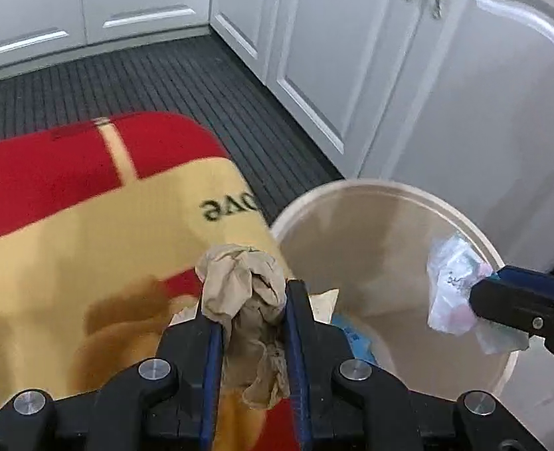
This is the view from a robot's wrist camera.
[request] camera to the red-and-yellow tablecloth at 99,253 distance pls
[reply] 24.8 cm
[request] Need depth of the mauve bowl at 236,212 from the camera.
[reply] no mauve bowl in this image
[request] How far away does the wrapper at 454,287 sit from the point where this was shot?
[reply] 17.1 cm
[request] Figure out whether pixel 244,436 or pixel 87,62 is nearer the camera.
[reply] pixel 244,436
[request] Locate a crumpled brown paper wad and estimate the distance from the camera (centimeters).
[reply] 253,305, 10.6 cm
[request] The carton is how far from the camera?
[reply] no carton in this image
